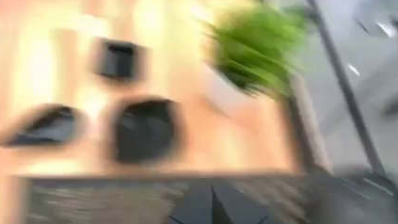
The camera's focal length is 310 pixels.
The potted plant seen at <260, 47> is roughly 3.4 inches across.
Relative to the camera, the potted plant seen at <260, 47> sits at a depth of 12.8 inches.
